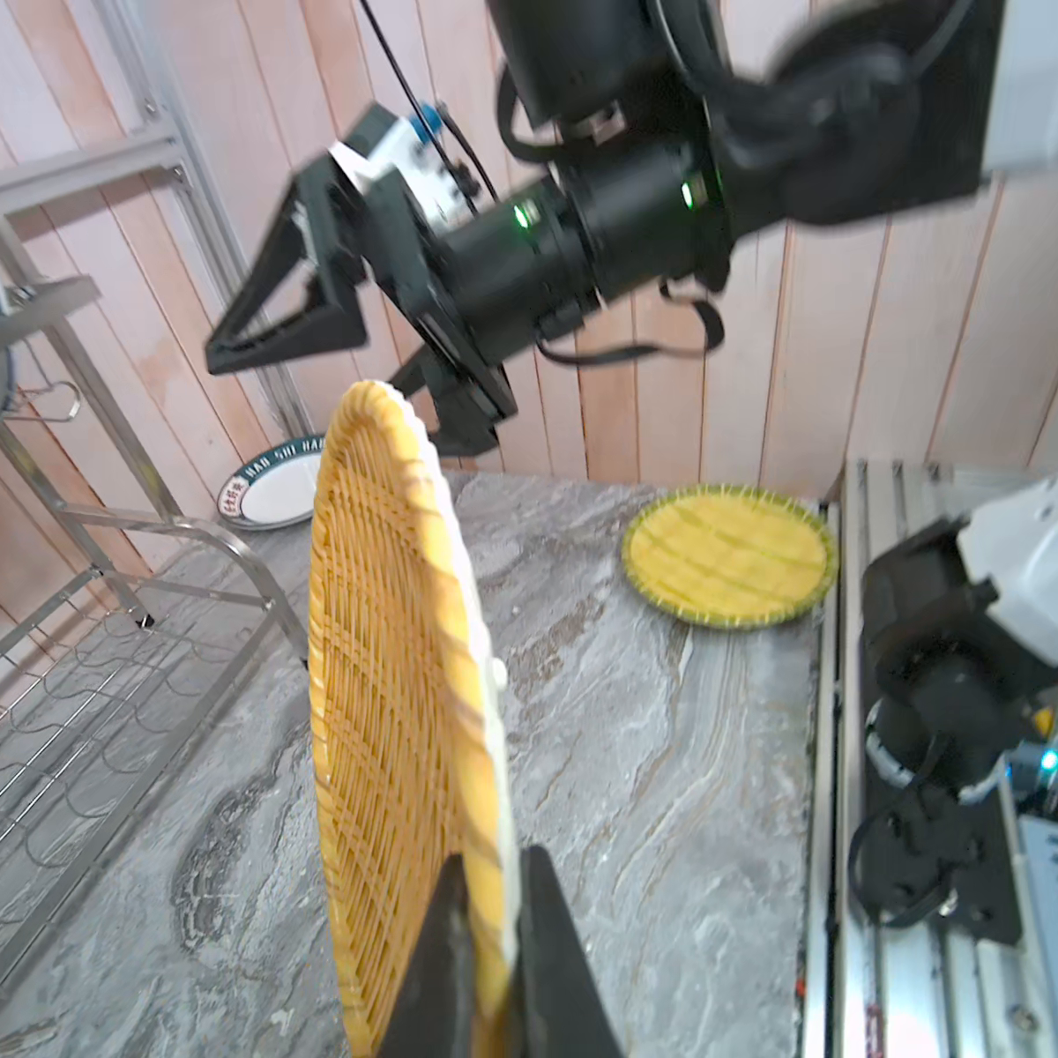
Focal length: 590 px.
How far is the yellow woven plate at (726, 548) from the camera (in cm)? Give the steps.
True size ≈ 18.1 cm
Edge pixels: (622, 556), (835, 556)
Size in pixels = 835 - 622 = 213 px
Depth = focal length * true size / size in pixels = 590 * 18.1 / 213 = 50.1 cm
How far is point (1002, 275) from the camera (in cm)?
48.0
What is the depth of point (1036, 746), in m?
0.36
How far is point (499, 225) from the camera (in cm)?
23.0
